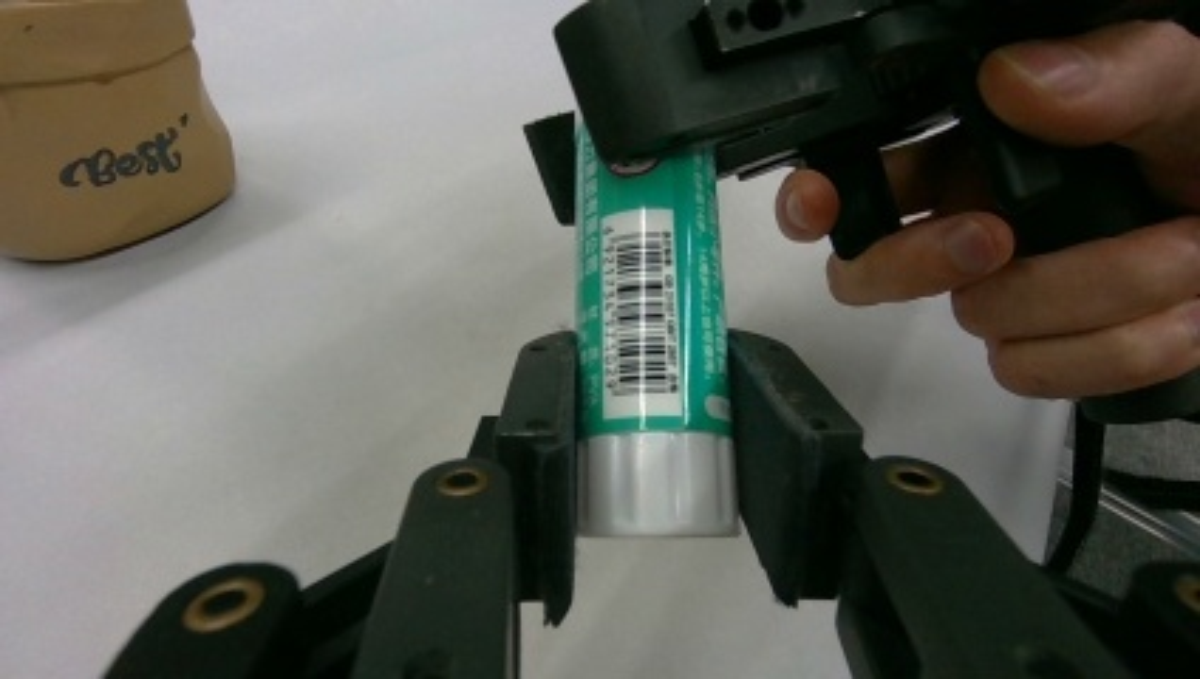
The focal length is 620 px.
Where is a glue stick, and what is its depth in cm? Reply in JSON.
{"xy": [655, 445], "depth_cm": 7.5}
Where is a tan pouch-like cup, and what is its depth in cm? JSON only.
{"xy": [114, 134], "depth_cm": 18.0}
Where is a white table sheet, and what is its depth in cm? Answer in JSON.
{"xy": [256, 363], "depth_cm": 18.6}
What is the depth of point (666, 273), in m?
0.081
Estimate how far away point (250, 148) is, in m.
0.256
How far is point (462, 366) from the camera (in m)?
0.200
